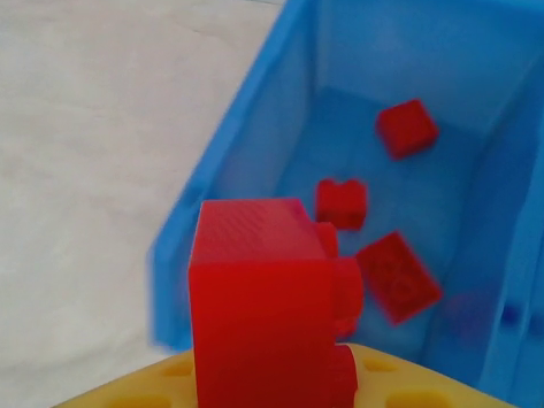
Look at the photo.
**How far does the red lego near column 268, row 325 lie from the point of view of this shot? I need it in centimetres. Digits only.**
5.8

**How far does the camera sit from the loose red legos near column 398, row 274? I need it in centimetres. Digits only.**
27.0

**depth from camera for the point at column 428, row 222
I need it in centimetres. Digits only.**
30.5

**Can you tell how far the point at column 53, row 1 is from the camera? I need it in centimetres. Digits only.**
41.8

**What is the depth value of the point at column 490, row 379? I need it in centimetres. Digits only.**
16.6

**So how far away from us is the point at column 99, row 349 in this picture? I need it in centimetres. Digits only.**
29.0

